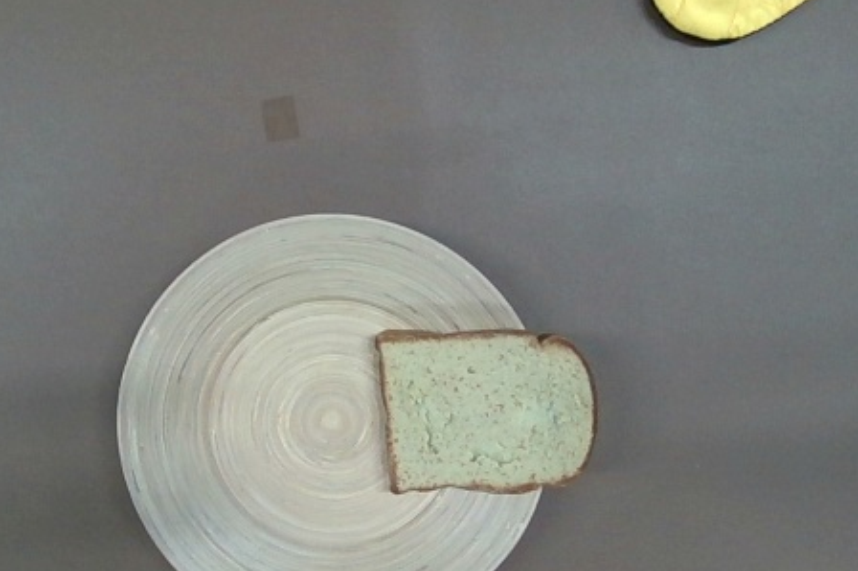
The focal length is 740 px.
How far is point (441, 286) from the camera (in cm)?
51.9
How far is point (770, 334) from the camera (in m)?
0.534
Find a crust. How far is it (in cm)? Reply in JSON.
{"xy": [541, 340], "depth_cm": 48.4}
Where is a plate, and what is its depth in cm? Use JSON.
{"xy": [249, 414], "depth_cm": 54.4}
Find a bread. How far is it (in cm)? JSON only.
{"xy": [489, 407], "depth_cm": 50.0}
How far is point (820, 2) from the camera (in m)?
0.505
